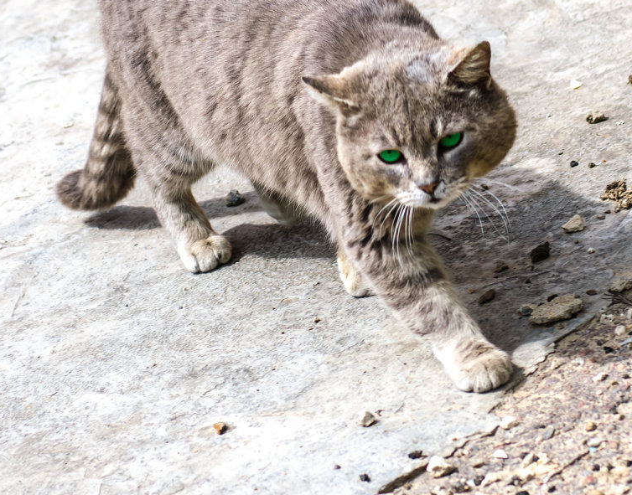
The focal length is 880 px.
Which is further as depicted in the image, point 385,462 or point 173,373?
point 173,373

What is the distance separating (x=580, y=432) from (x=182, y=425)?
1.29m

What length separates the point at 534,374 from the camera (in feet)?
9.25

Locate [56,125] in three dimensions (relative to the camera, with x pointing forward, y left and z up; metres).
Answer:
(5.33, 1.59, 0.75)

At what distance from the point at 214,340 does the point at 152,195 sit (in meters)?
1.04

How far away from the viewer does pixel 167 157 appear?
403 cm

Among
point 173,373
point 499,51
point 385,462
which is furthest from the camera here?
point 499,51

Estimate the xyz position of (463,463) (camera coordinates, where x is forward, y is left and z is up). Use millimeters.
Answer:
(2548, -422, -620)

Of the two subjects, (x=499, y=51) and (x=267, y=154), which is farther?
(x=499, y=51)

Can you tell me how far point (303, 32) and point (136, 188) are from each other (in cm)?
194

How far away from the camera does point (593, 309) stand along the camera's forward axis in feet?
9.80

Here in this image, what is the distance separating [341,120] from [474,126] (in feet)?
1.42

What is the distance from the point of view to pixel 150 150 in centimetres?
405

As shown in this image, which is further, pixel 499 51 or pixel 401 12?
pixel 499 51

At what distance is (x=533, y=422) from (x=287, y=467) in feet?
2.45

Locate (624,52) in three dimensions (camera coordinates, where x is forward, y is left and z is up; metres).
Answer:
(4.42, -1.55, 0.98)

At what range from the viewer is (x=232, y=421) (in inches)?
116

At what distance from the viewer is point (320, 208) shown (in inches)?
133

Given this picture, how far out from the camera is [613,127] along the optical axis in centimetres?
393

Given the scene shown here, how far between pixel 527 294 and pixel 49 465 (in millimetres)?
1771

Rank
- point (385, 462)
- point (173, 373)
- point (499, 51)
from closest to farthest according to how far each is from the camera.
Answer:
point (385, 462) < point (173, 373) < point (499, 51)

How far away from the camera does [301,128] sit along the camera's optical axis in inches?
129

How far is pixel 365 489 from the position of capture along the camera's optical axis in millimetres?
2526
